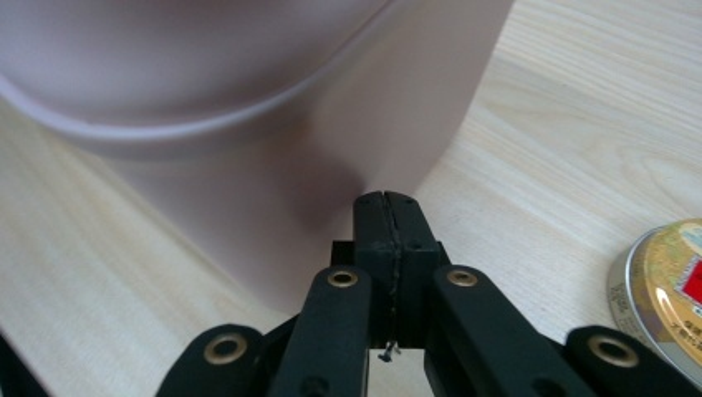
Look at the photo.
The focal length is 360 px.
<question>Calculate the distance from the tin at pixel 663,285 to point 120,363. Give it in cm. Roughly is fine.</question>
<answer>approx. 21 cm</answer>
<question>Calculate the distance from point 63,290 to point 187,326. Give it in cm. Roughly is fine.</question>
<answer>approx. 6 cm</answer>
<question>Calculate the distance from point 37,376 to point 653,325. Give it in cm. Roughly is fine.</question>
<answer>approx. 24 cm</answer>
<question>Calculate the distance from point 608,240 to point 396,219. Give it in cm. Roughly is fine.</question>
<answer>approx. 14 cm</answer>
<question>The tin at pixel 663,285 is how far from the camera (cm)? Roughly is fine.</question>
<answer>approx. 14 cm</answer>
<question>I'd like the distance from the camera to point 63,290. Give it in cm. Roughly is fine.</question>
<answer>approx. 16 cm</answer>
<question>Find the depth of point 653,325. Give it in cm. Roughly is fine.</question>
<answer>approx. 13 cm</answer>
